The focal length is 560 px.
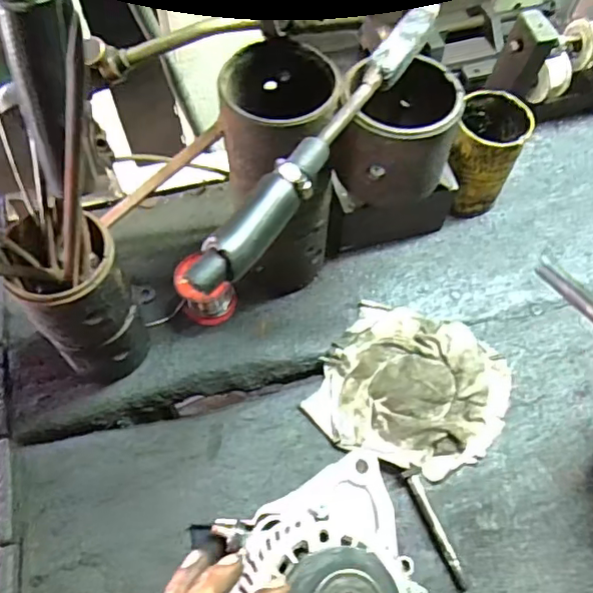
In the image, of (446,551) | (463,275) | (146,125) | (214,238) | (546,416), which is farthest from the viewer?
(146,125)

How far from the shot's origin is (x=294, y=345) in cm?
55.7

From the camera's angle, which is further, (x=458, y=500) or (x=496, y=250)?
(x=496, y=250)

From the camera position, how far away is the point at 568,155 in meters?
0.647

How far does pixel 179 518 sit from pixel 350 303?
0.838ft

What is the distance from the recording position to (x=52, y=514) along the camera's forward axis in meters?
0.481

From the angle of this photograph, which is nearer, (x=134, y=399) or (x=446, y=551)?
(x=446, y=551)

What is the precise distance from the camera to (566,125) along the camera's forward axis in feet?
2.173

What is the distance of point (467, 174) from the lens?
22.50 inches

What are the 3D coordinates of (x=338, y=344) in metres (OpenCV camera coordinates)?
(0.041, 0.047, 0.553)

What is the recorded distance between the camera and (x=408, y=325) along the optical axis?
557 mm

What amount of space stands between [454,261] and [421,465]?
0.213m

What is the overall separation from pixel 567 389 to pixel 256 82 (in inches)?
15.57

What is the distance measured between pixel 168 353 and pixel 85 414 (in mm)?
94

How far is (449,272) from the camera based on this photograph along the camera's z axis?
0.586 metres

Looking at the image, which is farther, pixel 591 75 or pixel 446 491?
pixel 591 75

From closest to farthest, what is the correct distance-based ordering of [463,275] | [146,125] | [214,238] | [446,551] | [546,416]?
[214,238], [446,551], [546,416], [463,275], [146,125]

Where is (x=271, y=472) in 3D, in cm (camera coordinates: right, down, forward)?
(-2.2, 15.9, 50.9)

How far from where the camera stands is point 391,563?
375 millimetres

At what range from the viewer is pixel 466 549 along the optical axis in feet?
1.579

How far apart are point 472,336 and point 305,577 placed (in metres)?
0.297

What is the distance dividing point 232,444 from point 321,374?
10.8 cm

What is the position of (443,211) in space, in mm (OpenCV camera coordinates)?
(150, -87, 579)
